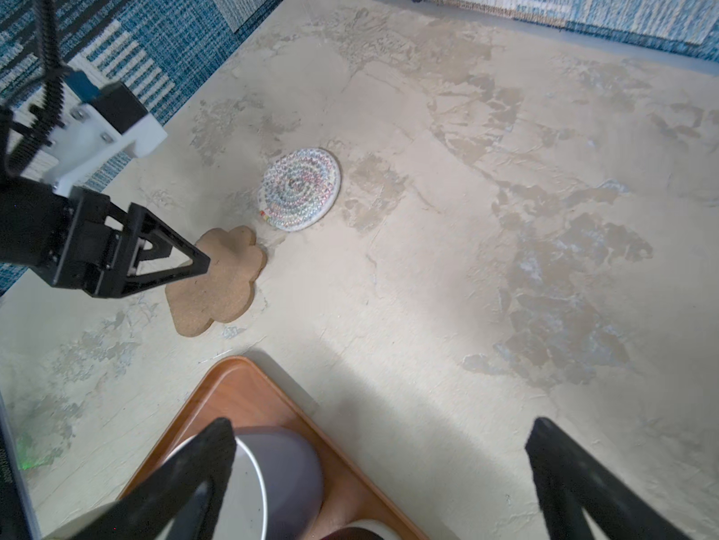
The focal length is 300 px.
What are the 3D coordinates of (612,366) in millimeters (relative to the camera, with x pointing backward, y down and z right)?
(-206, 65, 183)

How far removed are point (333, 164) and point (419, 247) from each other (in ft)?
0.48

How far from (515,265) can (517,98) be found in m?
0.18

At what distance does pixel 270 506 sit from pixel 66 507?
0.954ft

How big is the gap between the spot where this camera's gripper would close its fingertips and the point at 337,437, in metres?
0.18

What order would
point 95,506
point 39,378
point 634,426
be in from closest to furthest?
1. point 634,426
2. point 95,506
3. point 39,378

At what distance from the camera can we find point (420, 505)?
22.0 cm

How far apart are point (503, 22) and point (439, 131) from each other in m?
0.18

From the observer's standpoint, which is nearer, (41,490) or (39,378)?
(41,490)

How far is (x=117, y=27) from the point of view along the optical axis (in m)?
0.47

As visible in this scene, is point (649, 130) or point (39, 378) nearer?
point (649, 130)

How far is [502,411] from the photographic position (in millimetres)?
221

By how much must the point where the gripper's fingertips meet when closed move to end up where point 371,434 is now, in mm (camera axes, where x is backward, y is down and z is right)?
(-153, 75, 5)

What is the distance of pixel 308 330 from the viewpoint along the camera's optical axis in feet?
0.98

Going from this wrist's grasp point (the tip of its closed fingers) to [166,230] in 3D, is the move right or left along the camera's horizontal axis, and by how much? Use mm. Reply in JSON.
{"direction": "left", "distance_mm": 161}

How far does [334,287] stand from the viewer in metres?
0.30

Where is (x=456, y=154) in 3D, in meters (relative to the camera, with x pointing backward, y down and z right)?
(-0.312, -0.114, 0.103)

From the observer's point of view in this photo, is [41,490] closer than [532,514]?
No

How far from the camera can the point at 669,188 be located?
0.23 m

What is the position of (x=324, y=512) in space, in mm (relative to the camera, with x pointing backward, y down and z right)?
(-237, 173, -26)

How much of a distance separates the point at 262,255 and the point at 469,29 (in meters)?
0.36

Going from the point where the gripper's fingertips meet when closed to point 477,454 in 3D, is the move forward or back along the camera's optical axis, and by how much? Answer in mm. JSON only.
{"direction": "forward", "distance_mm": 123}

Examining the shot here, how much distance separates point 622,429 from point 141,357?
17.56 inches

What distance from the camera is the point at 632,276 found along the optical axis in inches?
8.70

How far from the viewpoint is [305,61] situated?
17.87 inches

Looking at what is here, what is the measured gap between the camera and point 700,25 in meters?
0.27

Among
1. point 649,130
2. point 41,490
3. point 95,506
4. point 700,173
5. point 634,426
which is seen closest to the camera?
point 634,426
